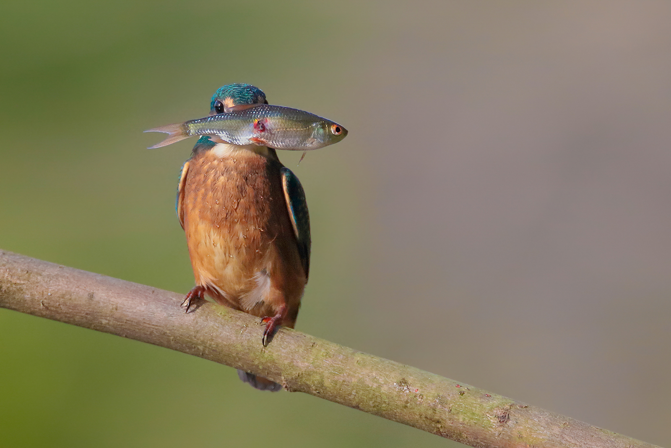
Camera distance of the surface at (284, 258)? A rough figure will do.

384 mm

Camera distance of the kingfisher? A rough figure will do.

370 mm

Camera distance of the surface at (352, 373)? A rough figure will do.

307 mm

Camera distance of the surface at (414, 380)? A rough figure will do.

300 mm

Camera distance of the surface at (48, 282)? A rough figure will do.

321 mm

